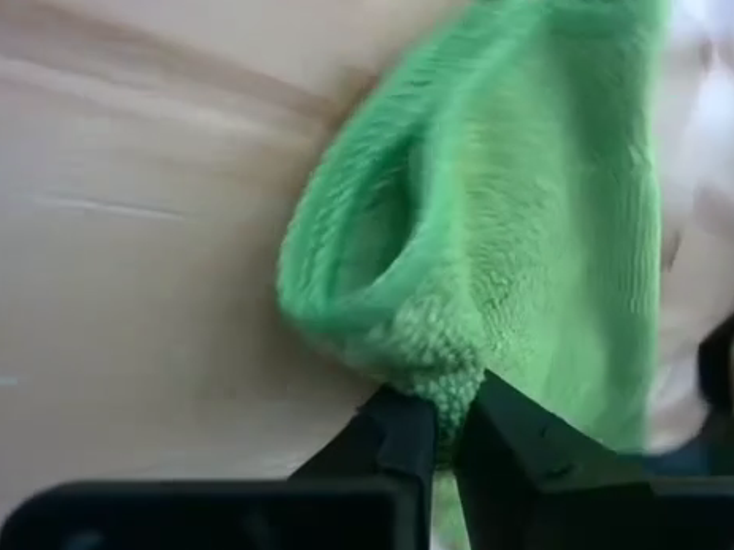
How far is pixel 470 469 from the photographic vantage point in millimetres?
81

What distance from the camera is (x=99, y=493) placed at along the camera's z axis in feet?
0.116

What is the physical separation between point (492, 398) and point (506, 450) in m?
0.016

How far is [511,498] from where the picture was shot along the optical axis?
0.203ft

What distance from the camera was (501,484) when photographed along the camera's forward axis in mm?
65

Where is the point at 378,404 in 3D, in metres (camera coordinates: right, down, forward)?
(0.002, 0.020, 0.079)

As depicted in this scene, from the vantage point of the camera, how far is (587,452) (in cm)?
6.2

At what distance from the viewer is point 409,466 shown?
0.060 m

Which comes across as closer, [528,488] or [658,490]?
[658,490]

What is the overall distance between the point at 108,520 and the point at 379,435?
1.49 inches

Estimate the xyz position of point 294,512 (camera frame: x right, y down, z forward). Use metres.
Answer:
(-0.005, 0.016, 0.035)

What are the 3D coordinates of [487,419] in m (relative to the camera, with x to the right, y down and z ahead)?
(0.017, 0.021, 0.073)

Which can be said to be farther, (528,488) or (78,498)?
(528,488)

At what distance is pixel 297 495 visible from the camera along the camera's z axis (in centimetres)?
3.5

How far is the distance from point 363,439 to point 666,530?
0.129 ft

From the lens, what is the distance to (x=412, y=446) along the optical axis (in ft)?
0.212

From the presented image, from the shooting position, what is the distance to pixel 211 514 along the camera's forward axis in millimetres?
35

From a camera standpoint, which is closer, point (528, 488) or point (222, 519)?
point (222, 519)
